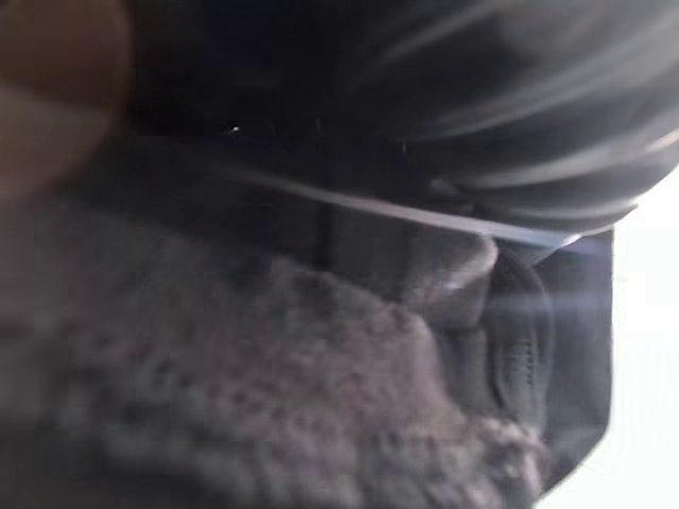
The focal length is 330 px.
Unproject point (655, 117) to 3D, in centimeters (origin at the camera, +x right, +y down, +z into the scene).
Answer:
(8.4, -4.3, 9.0)

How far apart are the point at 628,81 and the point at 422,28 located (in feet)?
0.179

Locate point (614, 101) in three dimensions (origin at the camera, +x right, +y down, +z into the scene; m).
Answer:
(0.072, -0.046, 0.089)

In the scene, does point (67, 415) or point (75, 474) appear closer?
point (75, 474)

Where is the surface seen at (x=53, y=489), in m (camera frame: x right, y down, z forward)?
(-0.048, 0.036, 0.054)

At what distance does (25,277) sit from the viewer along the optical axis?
97 millimetres

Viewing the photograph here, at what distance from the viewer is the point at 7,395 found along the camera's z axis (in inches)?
3.17

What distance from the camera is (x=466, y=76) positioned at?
0.088m

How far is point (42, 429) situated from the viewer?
0.210 ft

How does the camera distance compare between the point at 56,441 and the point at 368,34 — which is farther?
the point at 368,34

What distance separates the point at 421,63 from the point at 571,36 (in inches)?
1.35

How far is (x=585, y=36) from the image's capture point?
0.077m

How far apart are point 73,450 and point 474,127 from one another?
121mm

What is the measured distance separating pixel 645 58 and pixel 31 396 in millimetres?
173

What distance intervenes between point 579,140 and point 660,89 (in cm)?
2.0

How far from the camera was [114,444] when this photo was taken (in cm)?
8.7

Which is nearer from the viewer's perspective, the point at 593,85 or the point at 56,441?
the point at 56,441

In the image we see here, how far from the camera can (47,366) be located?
0.090 m

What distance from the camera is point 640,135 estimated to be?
9.4 centimetres

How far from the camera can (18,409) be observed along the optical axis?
0.071 m

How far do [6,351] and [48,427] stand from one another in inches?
1.21
